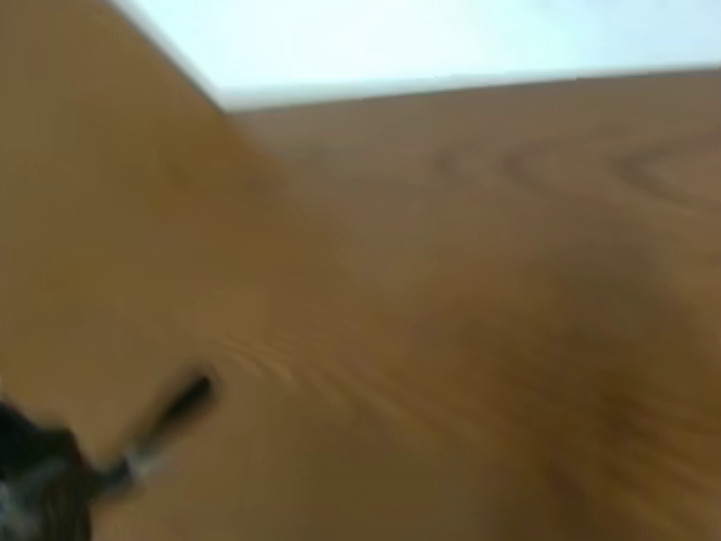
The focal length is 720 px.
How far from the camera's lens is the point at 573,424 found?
1.457ft

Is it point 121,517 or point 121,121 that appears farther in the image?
point 121,121

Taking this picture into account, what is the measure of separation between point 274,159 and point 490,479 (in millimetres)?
545

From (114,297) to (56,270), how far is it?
0.129 metres

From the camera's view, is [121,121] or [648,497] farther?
[121,121]

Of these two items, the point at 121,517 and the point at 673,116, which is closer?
the point at 673,116

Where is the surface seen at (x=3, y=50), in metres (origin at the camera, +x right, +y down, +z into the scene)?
(-0.429, -0.267, 0.909)

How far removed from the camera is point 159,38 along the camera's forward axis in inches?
40.51

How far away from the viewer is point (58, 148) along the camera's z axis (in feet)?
3.195

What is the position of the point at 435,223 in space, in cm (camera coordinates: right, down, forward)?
(6.8, -4.1, 63.9)

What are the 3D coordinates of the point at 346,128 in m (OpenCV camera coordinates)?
(-0.014, -0.163, 0.833)

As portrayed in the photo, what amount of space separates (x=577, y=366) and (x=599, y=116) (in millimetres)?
238

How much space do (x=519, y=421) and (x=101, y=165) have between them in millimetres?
751

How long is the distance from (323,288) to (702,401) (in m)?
0.366

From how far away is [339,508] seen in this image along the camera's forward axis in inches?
20.42

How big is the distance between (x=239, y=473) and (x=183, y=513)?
60 millimetres

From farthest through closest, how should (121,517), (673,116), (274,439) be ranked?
1. (121,517)
2. (274,439)
3. (673,116)

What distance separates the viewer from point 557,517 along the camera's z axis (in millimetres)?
415

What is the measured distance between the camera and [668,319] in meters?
0.445

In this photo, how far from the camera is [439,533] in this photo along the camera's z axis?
0.457 meters

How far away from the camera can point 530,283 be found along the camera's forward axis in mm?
532

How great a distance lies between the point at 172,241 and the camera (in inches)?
36.19

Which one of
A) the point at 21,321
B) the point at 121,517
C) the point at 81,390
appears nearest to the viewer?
the point at 121,517
